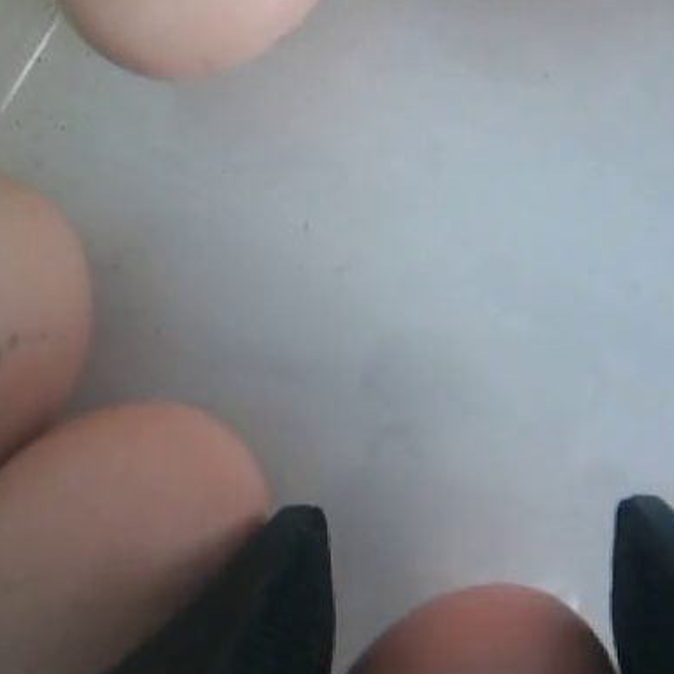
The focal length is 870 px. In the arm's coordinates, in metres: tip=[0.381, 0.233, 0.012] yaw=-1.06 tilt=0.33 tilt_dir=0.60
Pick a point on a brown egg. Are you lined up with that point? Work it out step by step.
Brown egg: at (106, 525)
Spot straight below the gripper: (469, 567)
Offset right in the picture ≈ -0.042 m
Offset up in the picture ≈ 0.010 m
Picture right, in the arm's axes = (cos(yaw), sin(yaw)) = (cos(-1.06), sin(-1.06)) = (0.489, -0.872)
Picture up, in the arm's axes = (-sin(yaw), cos(yaw)) = (0.872, 0.489)
Move = offset right * picture right + offset up * picture up = -0.042 * (0.489, -0.872) + 0.010 * (0.872, 0.489) = (-0.012, 0.042) m
New position = tip + move = (0.381, 0.233) + (-0.012, 0.042) = (0.369, 0.275) m
Distance to move = sqrt((-0.012)^2 + 0.042^2) = 0.044 m
Lined up (within 0.02 m)? 0.044 >= 0.02, so no
